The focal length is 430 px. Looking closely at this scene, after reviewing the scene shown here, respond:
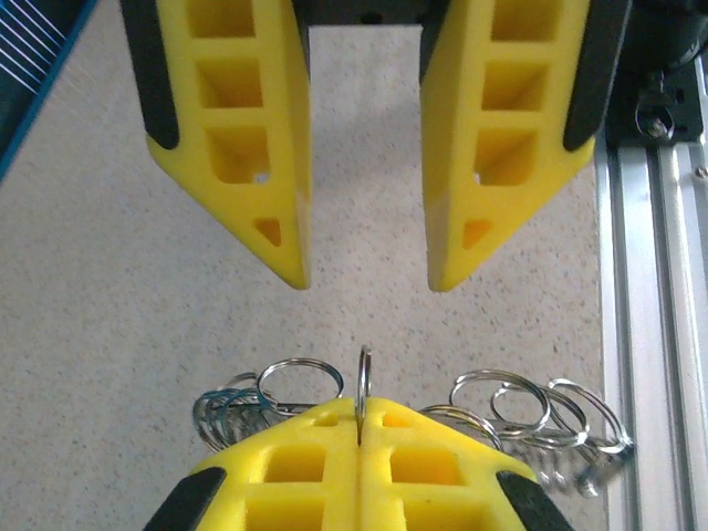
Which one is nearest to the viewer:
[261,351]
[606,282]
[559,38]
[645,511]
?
[559,38]

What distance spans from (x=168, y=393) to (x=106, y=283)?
0.151 meters

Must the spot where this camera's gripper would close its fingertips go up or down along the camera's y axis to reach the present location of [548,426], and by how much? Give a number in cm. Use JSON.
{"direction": "down", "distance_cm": 8.1}

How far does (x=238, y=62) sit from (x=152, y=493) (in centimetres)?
39.1

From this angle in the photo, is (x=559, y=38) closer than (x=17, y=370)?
Yes

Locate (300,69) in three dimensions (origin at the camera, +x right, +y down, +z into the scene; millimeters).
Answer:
(-12, -42, 93)

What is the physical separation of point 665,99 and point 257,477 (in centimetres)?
44.8

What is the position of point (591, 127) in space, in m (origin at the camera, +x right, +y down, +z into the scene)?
(0.041, -0.024, 0.074)

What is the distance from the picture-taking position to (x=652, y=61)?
364mm

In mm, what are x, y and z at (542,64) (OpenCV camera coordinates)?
(31, -33, 70)

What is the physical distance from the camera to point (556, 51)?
0.069m

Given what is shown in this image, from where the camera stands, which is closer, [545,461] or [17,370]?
[545,461]

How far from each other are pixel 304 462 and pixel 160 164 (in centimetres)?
5.7

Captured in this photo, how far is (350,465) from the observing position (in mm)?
64

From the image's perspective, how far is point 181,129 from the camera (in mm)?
74

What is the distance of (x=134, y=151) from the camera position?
52.3cm

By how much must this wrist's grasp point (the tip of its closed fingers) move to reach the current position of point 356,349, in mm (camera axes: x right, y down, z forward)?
(1, 36, 266)

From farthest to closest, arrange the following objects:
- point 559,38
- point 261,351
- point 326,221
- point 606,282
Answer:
point 326,221 > point 261,351 > point 606,282 > point 559,38

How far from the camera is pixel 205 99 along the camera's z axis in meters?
0.074

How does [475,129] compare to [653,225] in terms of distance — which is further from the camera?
[653,225]

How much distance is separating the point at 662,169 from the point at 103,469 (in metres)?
0.541

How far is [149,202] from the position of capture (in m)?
0.482

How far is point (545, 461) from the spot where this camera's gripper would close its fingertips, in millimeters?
262

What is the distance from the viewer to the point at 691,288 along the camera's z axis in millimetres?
314

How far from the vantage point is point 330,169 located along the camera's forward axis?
0.438 m

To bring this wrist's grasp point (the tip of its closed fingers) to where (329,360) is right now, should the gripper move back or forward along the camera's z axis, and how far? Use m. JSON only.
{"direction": "forward", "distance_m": 0.269}

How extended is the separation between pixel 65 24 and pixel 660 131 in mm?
828
